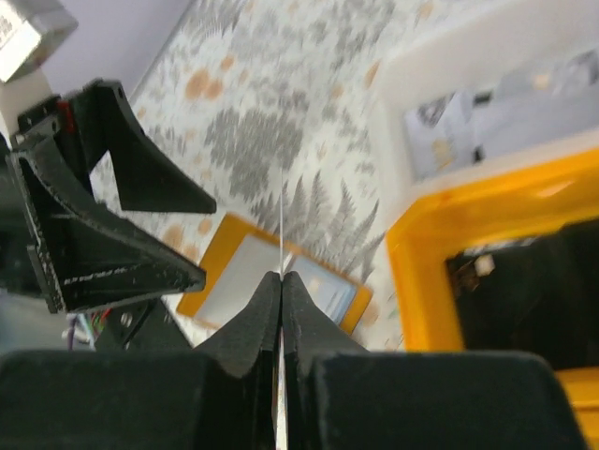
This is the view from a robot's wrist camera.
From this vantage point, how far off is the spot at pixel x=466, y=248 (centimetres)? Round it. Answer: About 29 centimetres
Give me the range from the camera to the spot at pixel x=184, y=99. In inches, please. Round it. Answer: About 22 inches
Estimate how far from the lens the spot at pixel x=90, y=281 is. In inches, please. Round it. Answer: About 9 inches
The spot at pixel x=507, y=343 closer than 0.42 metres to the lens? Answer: Yes
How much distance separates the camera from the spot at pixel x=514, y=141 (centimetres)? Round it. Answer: About 30 centimetres
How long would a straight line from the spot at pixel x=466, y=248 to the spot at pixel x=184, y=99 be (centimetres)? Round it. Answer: About 43 centimetres
